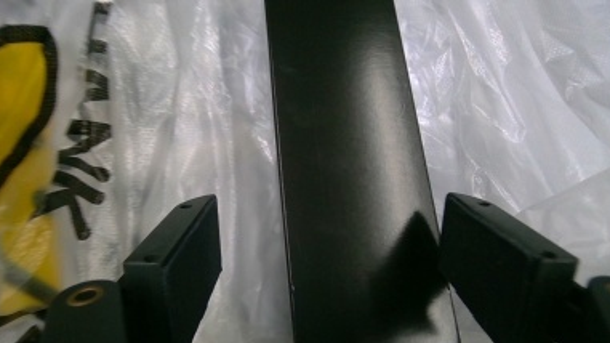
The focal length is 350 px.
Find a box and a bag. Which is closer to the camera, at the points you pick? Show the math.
Box: at (354, 161), depth ≈ 11.2 cm
Bag: at (508, 96), depth ≈ 17.3 cm
Compare the depths: 11.2 < 17.3
Closer to the camera: box
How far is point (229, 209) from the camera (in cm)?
15.2
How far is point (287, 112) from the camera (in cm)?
11.5
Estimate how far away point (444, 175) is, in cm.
16.9
